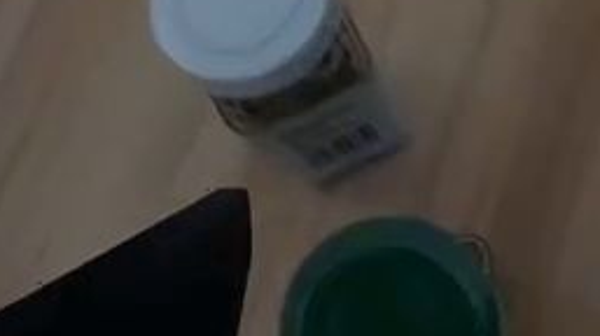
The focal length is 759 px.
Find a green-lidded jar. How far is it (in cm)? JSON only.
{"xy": [393, 327], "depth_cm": 14.6}
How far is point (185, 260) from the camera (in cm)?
8.2
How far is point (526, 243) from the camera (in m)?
0.253
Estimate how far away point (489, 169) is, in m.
0.263
